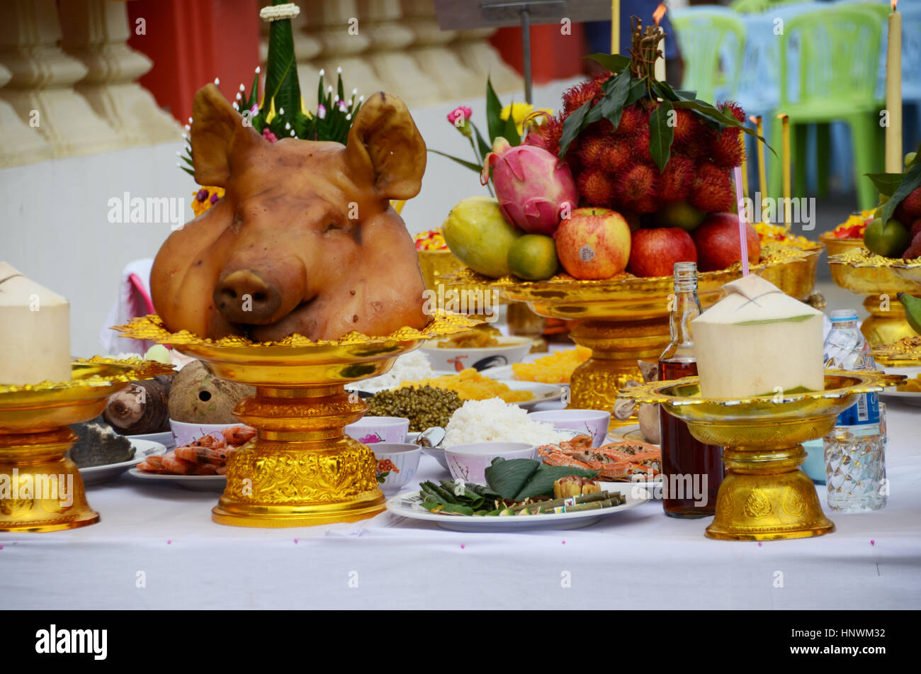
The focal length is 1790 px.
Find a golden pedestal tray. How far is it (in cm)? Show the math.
Location: (297, 420)
Edges: (292, 525), (303, 337)
Span in the image = sqrt((303 - 292)**2 + (525 - 337)**2) = 188 px
True span ~ 17.2 cm
Depth = focal length * true span / span in the image = 1790 * 17.2 / 188 = 163.8 cm
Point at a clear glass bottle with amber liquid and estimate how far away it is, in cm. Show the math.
Location: (675, 436)
Edges: (679, 262), (690, 517)
Span in the image = sqrt((690 - 679)**2 + (517 - 262)**2) = 255 px
True span ~ 22.6 cm
Depth = focal length * true span / span in the image = 1790 * 22.6 / 255 = 158.6 cm
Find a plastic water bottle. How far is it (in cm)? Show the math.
Location: (854, 427)
Edges: (846, 310), (859, 512)
Span in the image = sqrt((859 - 846)**2 + (512 - 310)**2) = 202 px
True span ~ 18.1 cm
Depth = focal length * true span / span in the image = 1790 * 18.1 / 202 = 160.4 cm
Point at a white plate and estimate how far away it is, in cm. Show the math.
Location: (510, 523)
Edges: (387, 508), (650, 497)
Span in the image = sqrt((650 - 387)**2 + (508 - 497)**2) = 263 px
True span ~ 22.9 cm
Depth = focal length * true span / span in the image = 1790 * 22.9 / 263 = 155.9 cm
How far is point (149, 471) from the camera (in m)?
1.777
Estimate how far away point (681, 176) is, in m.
2.010
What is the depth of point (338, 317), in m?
1.607
